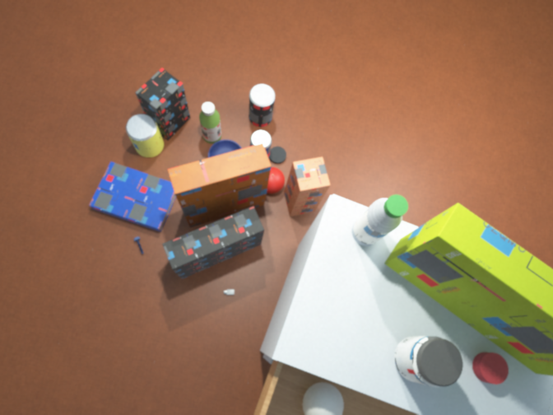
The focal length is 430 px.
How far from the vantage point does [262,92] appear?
110.6cm

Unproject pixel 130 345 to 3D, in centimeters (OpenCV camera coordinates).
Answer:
(-34.2, 32.4, 102.1)

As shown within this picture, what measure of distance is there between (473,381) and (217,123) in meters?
0.797

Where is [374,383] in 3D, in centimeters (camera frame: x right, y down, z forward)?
(15.0, 26.7, 64.6)

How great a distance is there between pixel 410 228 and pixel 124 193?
718 millimetres

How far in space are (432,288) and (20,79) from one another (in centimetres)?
118.1

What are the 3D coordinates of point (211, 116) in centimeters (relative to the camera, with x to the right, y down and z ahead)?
(-15.9, -22.5, 106.5)

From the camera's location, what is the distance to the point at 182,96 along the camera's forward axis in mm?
1080

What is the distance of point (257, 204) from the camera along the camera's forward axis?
112.1cm

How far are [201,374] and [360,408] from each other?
416 millimetres

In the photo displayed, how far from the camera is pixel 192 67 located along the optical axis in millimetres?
1249

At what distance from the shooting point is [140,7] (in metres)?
1.292

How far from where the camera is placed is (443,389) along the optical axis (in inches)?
25.62

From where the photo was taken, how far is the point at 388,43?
1.333m

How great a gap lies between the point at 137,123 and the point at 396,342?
2.578 feet

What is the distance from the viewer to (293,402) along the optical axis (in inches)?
29.59

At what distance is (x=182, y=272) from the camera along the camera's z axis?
1003 mm

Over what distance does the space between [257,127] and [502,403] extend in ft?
2.856
